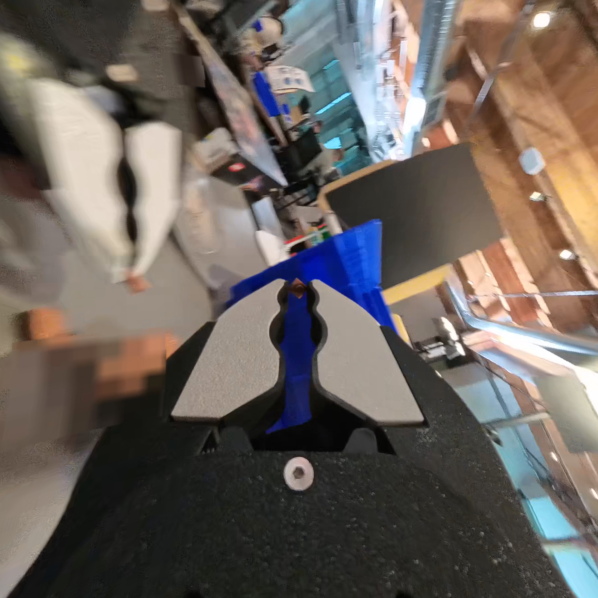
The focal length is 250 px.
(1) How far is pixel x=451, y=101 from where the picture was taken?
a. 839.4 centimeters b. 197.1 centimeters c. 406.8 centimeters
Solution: c
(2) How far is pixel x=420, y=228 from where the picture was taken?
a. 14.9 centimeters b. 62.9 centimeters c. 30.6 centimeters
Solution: b
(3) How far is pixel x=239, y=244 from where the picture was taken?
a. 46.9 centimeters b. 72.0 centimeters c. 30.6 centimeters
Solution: a
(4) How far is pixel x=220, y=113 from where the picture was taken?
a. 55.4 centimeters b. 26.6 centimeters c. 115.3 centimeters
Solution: a
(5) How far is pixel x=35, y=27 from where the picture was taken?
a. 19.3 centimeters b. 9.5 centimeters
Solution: b
